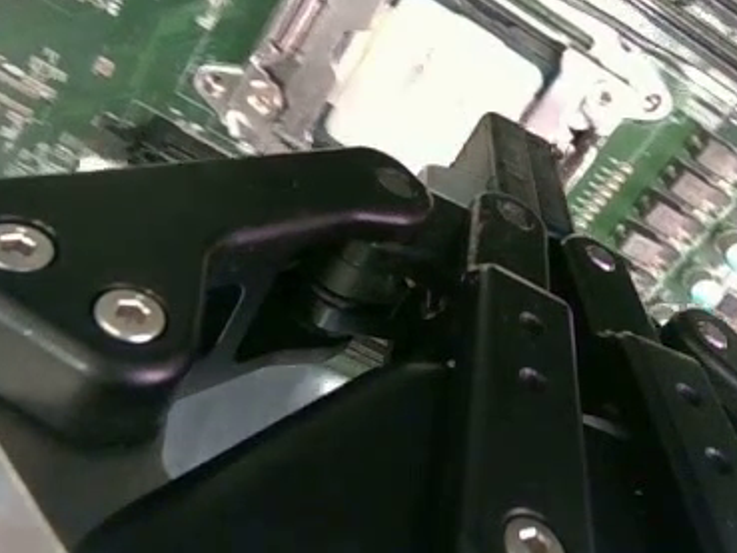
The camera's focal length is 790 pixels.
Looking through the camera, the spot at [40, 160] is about 22.0 centimeters away.
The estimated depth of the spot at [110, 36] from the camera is 19.8 centimeters.
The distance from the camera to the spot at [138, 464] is 7.5 centimeters.
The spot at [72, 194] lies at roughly 8.5 centimeters from the camera.
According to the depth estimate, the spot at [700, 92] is 18.7 centimeters from the camera.
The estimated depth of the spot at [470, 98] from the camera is 18.7 centimeters.
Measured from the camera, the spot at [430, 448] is 8.0 centimeters away.
